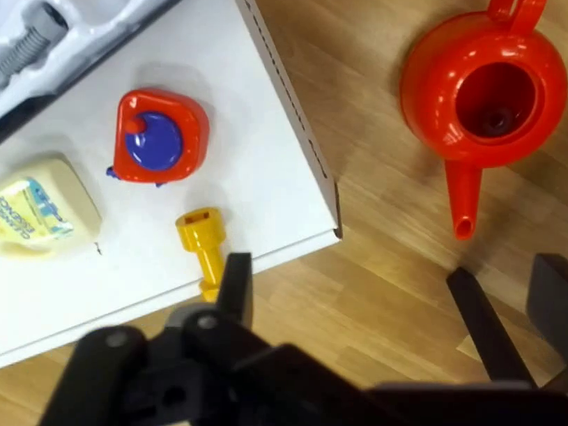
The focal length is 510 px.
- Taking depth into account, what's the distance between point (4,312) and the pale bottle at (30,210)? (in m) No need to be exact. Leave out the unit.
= 0.12
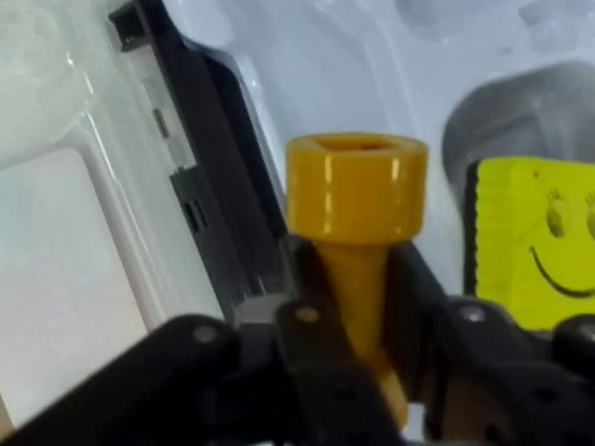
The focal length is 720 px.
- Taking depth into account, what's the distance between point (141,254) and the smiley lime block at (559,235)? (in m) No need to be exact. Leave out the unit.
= 0.15
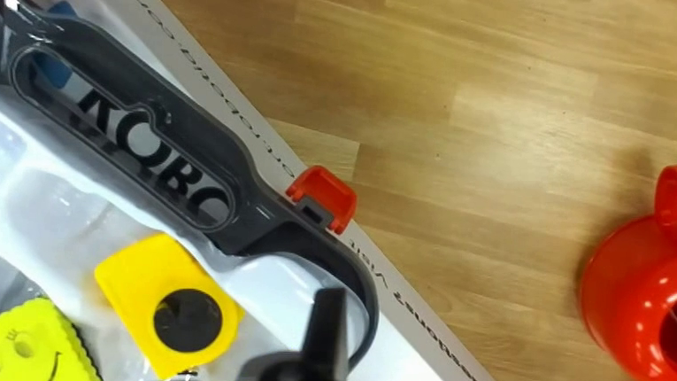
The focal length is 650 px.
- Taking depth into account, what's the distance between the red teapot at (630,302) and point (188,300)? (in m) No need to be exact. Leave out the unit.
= 0.25
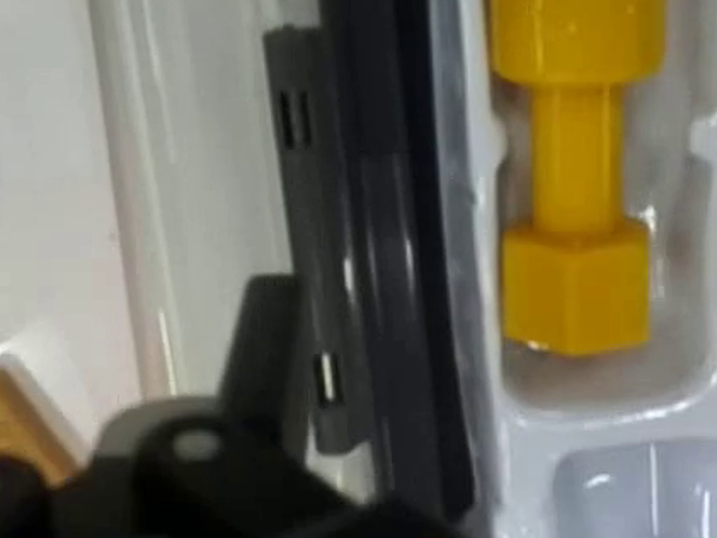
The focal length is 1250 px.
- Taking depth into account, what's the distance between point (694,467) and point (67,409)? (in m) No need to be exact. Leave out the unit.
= 0.13
